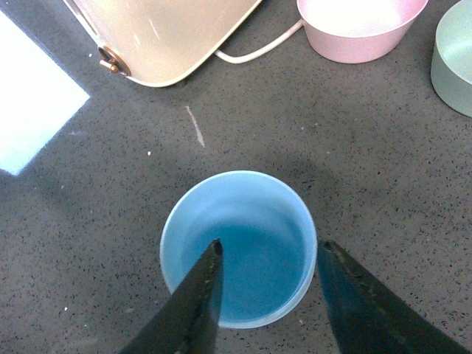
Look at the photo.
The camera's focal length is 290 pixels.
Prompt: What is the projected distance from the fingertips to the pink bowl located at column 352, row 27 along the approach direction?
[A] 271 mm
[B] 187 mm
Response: [A] 271 mm

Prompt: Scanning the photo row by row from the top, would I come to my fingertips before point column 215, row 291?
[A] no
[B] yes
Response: [B] yes

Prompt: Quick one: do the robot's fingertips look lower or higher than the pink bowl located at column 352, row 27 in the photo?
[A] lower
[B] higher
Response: [A] lower

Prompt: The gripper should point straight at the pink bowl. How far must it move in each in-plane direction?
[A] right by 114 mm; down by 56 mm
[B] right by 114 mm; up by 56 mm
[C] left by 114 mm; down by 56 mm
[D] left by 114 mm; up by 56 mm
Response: [B] right by 114 mm; up by 56 mm

